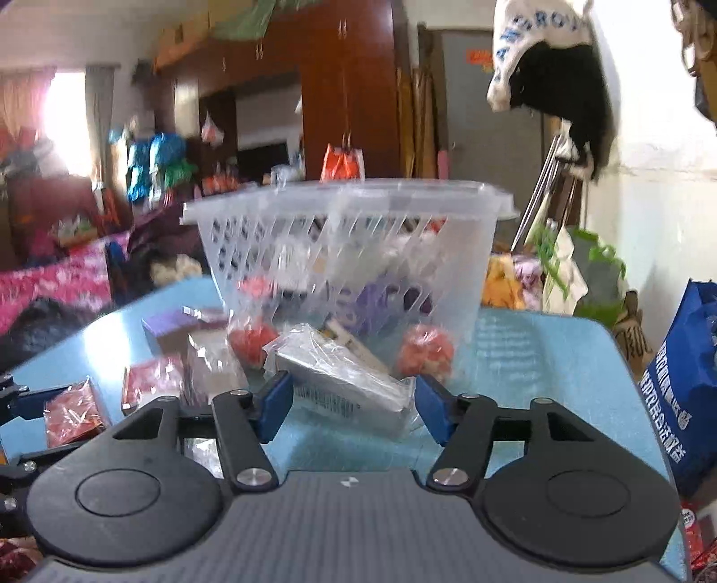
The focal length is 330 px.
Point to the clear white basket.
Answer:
(349, 250)

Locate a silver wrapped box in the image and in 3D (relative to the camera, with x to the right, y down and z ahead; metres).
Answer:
(345, 385), at (-0.004, 0.034, 0.131)

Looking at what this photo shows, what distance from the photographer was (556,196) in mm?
1450

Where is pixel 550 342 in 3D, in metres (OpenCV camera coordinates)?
(0.178, 0.039, 0.266)

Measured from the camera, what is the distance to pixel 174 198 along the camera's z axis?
2716mm

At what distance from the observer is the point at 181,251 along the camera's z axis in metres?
1.211

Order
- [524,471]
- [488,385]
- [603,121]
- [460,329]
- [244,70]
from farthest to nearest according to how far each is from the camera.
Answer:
1. [244,70]
2. [603,121]
3. [460,329]
4. [488,385]
5. [524,471]

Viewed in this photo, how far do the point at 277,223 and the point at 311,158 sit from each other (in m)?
2.497

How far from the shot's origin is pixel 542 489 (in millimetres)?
46

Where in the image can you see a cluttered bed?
(58,286)

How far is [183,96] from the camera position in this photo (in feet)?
8.681

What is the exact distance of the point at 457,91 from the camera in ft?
7.135

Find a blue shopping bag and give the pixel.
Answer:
(686,385)

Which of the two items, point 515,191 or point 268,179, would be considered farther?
point 268,179

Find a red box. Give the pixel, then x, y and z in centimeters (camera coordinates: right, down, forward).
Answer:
[150, 383], at (-13.0, 5.3, 17.9)

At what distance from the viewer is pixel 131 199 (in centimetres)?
278.0

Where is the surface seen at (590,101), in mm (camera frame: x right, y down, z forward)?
(862, -724, 826)

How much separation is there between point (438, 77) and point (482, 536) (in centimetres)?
295.5

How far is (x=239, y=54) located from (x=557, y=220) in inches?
113.78

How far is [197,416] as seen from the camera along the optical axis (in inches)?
3.17

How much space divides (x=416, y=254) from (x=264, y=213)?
0.376ft
